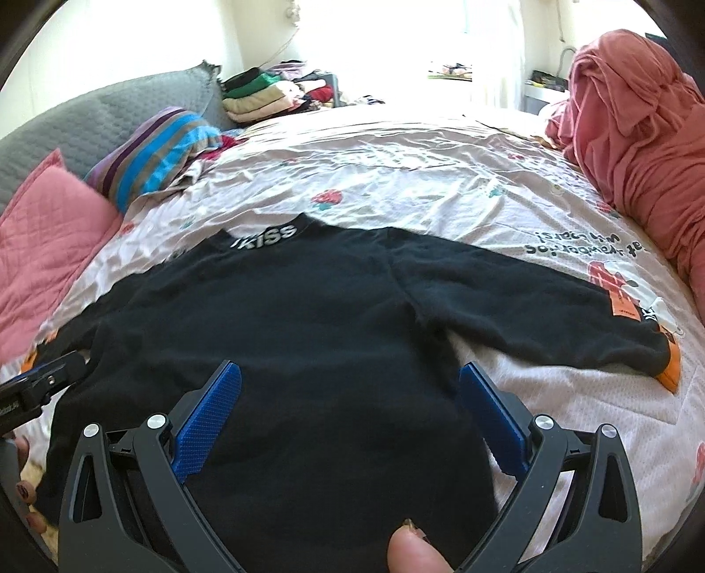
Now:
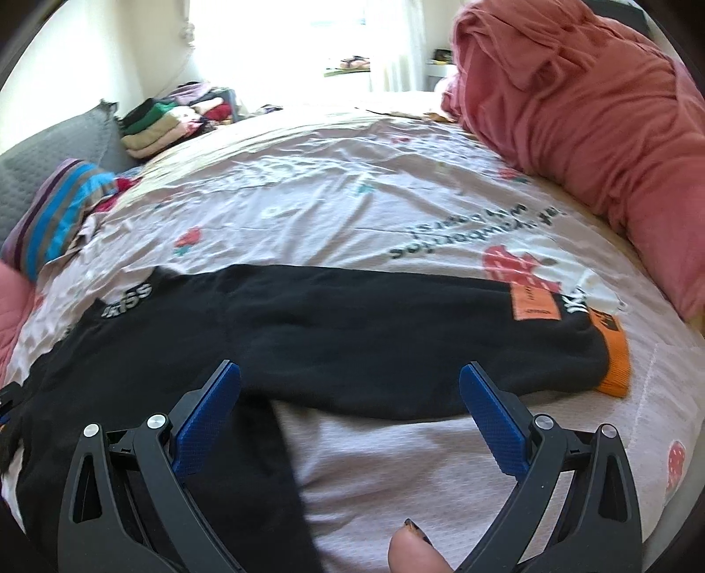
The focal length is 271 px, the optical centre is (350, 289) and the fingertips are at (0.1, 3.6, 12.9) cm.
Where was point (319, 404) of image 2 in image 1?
[488, 342]
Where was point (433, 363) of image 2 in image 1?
[564, 329]
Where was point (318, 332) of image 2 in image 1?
[480, 292]
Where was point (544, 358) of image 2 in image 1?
[630, 343]
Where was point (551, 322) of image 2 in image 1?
[635, 321]
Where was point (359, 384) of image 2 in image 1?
[516, 334]
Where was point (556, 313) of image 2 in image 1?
[638, 316]
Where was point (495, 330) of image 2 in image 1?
[601, 317]
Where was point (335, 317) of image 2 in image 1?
[492, 284]
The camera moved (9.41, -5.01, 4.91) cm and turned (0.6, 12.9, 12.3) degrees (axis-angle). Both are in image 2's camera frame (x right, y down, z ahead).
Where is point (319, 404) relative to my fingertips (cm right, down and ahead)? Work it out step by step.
Match in image 1: (488, 342)
Lens distortion: too large to triangulate
Estimated depth: about 16.0 cm
Right of the camera: about -2.0 cm
Down from the camera: about 7.3 cm
From the fingertips = (right, down, depth) - fingertips = (-2.0, 7.3, 16.0) - (0.1, 3.6, 12.9) = (-2.1, 3.7, 3.1) cm
Between the fingers? no
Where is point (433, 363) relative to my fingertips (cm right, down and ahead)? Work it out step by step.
Match in image 1: (564, 329)
Lens distortion: too large to triangulate
Estimated depth: about 17.7 cm
Right of the camera: about 5.8 cm
Down from the camera: about 5.1 cm
From the fingertips = (right, down, depth) - fingertips = (5.8, 5.1, 17.7) - (0.1, 3.6, 12.9) = (5.7, 1.5, 4.8) cm
Between the fingers? no
